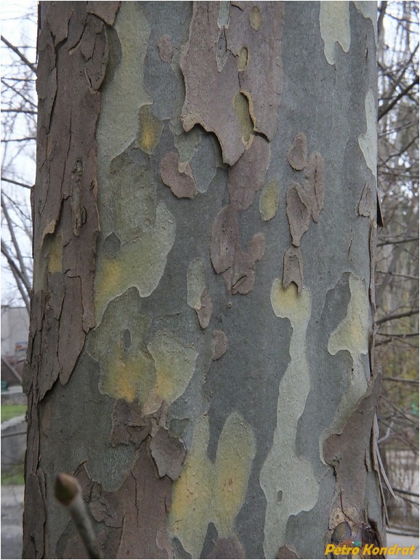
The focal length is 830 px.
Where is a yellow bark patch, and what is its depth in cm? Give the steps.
Location: (211, 484)
Opposite edges: (185, 549), (239, 414)
Size in the image = √((239 − 185)² + (549 − 414)²) = 145 px
Actual size ≈ 12.5 cm
Depth = focal length × actual size / size in the image = 830 × 12.5 / 145 = 71.6 cm
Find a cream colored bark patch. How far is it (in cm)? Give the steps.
Location: (285, 427)
Opposite edges: (275, 556), (294, 285)
Size in the image = √((294 − 275)² + (556 − 285)²) = 272 px
Actual size ≈ 23.9 cm
Depth = focal length × actual size / size in the image = 830 × 23.9 / 272 = 72.9 cm
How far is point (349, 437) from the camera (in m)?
0.762
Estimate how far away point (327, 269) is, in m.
0.765
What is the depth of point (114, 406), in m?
0.721
